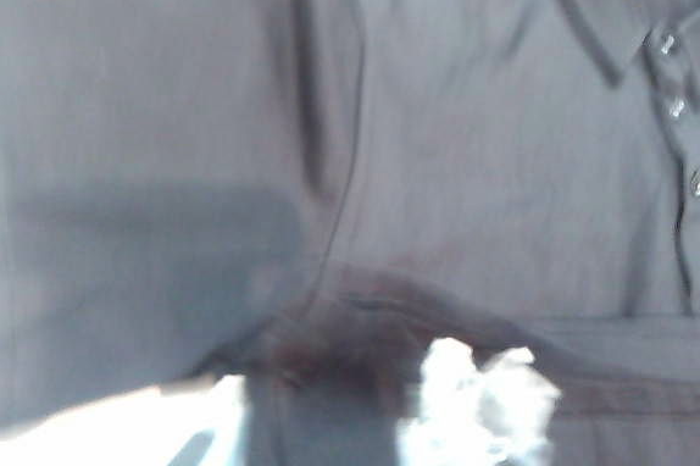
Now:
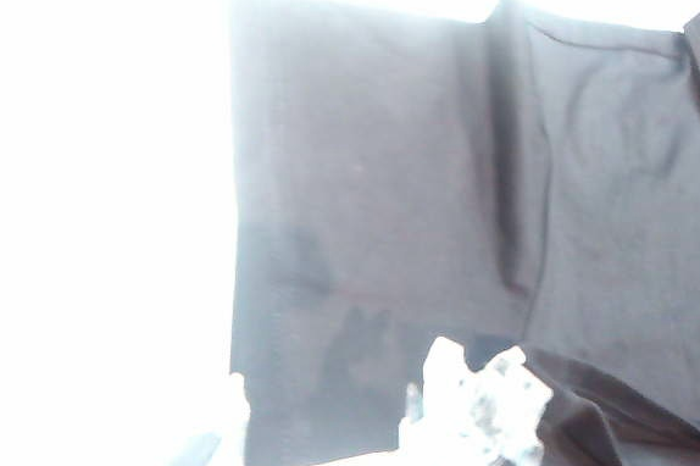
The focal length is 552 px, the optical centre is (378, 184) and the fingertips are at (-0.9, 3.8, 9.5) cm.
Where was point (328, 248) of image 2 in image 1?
[59, 163]
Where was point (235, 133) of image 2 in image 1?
out of view
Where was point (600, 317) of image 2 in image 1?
[430, 219]
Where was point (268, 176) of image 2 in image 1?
out of view
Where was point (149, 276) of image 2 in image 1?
out of view
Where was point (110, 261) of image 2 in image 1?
out of view
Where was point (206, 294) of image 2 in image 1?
out of view
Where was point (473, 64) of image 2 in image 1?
out of view
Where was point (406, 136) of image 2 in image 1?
[175, 24]
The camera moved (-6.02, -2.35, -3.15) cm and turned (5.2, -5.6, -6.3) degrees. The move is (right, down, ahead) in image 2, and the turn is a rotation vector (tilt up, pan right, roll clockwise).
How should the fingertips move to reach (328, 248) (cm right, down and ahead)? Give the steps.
Match in image 1: (59, 163)
Lens distortion: small
Corrected for the turn = (59, 163) rotated by (-5.2, 5.6, 6.3) degrees = (129, 183)
Disparity in x = 129 − 328 = -199 px
Pixels from centre = 129 − 378 = -249 px
Depth = (focal length × move right − pixels from centre × move ahead) ÷ disparity = (552 × (-6.02) − (-249) × (-3.15)) ÷ (-199) = (-3323.04 − 784.35) ÷ (-199) = -4107.39 ÷ (-199) = 20.6 cm
Right of the camera = (x − centre x) × depth ÷ focal length = (328 − 378) × 20.6 ÷ 552 = -1.9 cm
Down from the camera = (y − centre y) × depth ÷ focal length = (248 − 184) × 20.6 ÷ 552 = 2.4 cm
Offset = (right, down, depth) − fingertips = (-1.9, 2.4, 20.6) − (-0.9, 3.8, 9.5) = (-1.0, -1.4, 11.1) cm
Between the fingers? no
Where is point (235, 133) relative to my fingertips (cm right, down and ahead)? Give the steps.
Match in image 1: out of view, so can't triangulate
Depth ≈ 20.5 cm
Right of the camera = (x − centre x) × depth ÷ focal length = (235 − 378) × 20.5 ÷ 552 = -5.3 cm
Down from the camera = (y − centre y) × depth ÷ focal length = (133 − 184) × 20.5 ÷ 552 = -1.9 cm
Offset = (right, down, depth) − fingertips = (-5.3, -1.9, 20.5) − (-0.9, 3.8, 9.5) = (-4.4, -5.7, 11.0) cm
Between the fingers? no
